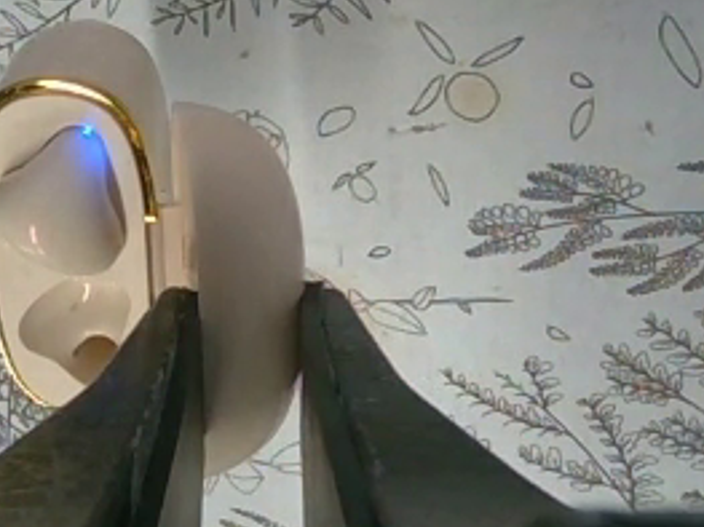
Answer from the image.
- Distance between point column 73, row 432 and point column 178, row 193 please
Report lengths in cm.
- 5.2 cm
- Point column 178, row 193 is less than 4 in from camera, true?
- Nope
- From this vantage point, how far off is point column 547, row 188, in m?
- 0.206 m
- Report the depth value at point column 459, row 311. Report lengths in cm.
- 22.4 cm
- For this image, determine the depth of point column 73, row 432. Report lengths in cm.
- 9.5 cm
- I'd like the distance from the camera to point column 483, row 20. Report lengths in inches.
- 7.6 in
